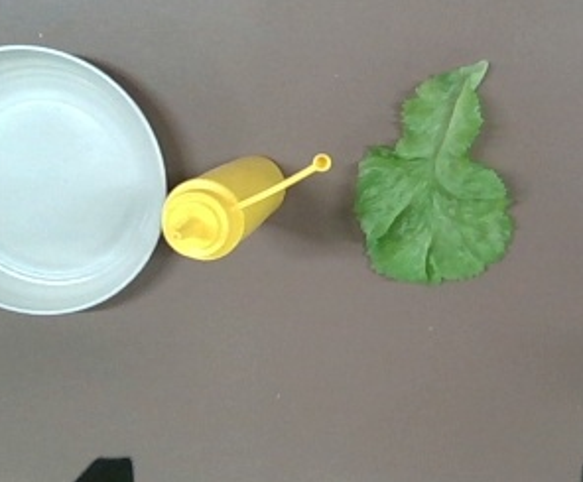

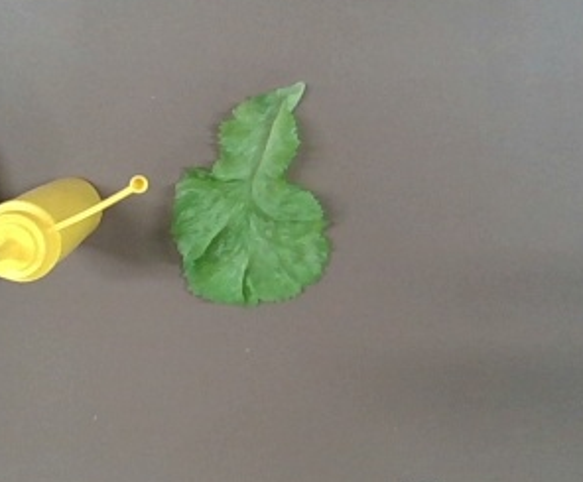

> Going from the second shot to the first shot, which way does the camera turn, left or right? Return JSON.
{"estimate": "left"}
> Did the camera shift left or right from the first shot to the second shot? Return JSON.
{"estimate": "right"}
